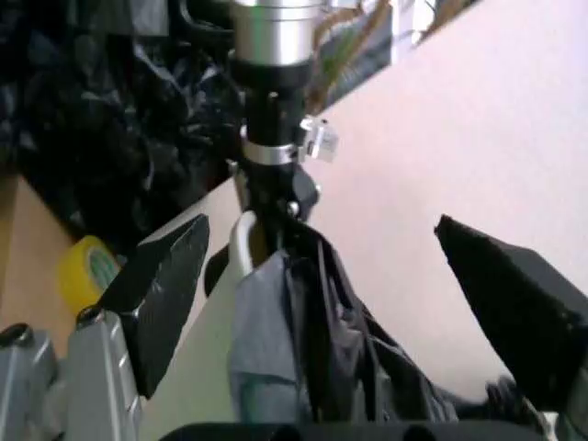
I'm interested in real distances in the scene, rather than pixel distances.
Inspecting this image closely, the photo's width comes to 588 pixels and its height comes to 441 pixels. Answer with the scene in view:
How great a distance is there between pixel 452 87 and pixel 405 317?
1.447 feet

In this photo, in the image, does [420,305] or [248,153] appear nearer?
[248,153]

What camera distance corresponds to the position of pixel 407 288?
1.769ft

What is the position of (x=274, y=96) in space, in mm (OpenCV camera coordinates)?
(-12, -69, 214)

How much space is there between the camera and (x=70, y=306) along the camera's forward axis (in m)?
0.491

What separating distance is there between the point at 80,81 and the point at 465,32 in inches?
33.03

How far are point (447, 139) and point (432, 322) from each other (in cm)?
31.7

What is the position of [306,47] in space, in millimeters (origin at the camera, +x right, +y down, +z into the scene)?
(12, -95, 214)

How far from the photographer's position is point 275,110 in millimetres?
219

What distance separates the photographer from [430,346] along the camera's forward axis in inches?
19.26

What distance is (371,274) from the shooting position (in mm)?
567

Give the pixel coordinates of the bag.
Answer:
(312, 349)

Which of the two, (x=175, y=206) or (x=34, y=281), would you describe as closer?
(x=34, y=281)

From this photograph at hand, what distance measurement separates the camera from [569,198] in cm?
52.6

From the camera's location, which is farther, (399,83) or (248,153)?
(399,83)

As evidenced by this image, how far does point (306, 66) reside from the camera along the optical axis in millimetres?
218

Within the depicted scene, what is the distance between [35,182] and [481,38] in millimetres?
950

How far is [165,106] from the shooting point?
2.108 ft
